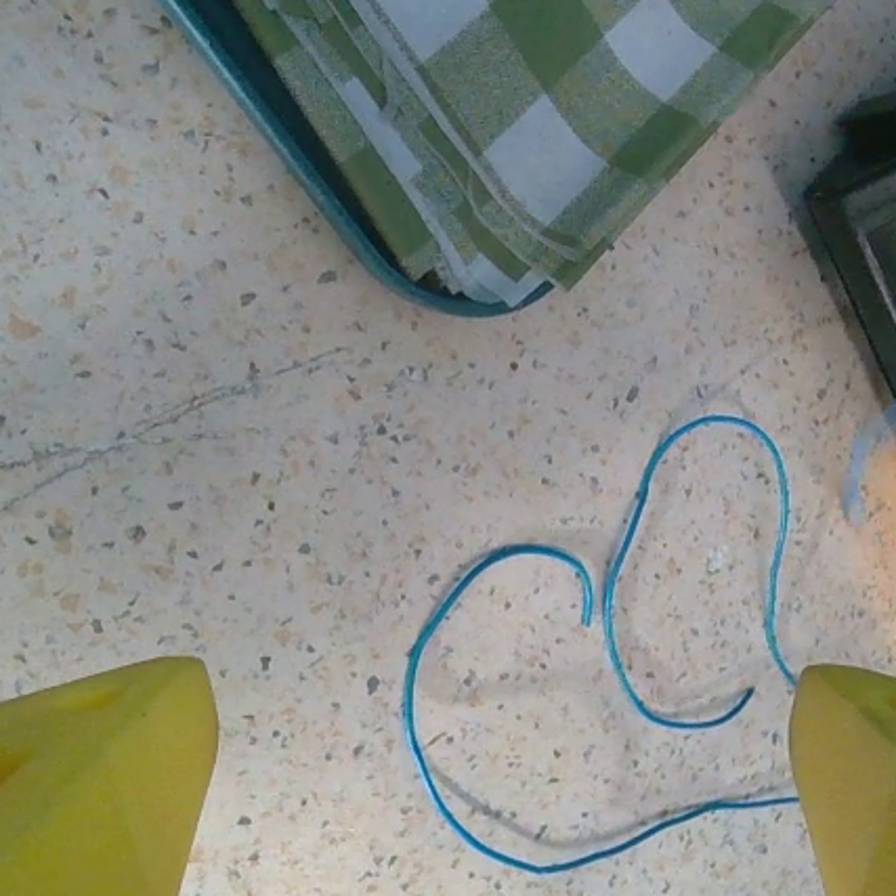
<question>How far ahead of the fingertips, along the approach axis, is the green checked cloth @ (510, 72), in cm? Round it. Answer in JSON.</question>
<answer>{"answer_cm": 14}</answer>
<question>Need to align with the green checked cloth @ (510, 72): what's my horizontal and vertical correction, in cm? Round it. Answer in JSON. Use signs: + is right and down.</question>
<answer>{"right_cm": 0, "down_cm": -6}</answer>
